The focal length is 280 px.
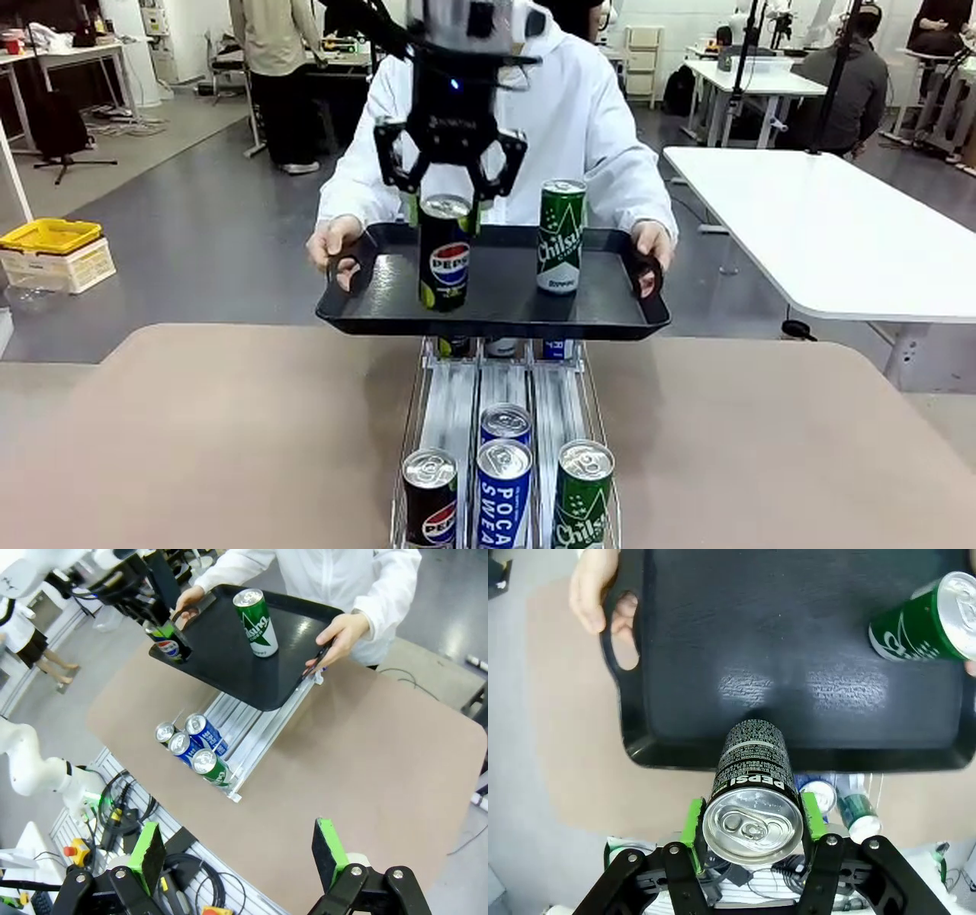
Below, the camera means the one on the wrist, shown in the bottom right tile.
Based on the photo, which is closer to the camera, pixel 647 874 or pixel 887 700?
pixel 647 874

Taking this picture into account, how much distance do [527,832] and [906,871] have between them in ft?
9.165

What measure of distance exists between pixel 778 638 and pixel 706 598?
0.283 ft

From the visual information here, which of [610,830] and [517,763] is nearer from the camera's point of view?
[610,830]

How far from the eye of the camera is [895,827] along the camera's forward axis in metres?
0.476

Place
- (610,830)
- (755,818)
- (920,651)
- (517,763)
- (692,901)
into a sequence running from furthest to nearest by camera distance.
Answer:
(517,763), (610,830), (920,651), (755,818), (692,901)

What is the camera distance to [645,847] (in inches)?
28.76

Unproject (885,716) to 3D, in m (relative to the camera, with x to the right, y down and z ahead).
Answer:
(0.166, -0.019, 0.265)

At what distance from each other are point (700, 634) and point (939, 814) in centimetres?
58.0

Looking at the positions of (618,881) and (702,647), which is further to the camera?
(702,647)

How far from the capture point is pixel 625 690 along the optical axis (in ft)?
0.914

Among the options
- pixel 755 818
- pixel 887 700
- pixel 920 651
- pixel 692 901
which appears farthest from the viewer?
pixel 887 700

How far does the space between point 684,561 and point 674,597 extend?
0.042 meters

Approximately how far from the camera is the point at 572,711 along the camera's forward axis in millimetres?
514

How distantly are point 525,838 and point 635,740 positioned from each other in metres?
2.674

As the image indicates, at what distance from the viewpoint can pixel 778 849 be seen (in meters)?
0.130

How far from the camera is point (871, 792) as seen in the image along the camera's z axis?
0.465 meters

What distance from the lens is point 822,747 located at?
285 mm

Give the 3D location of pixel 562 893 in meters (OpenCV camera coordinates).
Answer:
(-1.728, 1.623, 2.102)

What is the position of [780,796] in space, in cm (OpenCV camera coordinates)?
(2.2, 2.8, 12.2)

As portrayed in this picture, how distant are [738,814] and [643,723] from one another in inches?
8.29

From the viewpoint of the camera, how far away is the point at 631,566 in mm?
246

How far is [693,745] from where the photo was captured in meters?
0.306
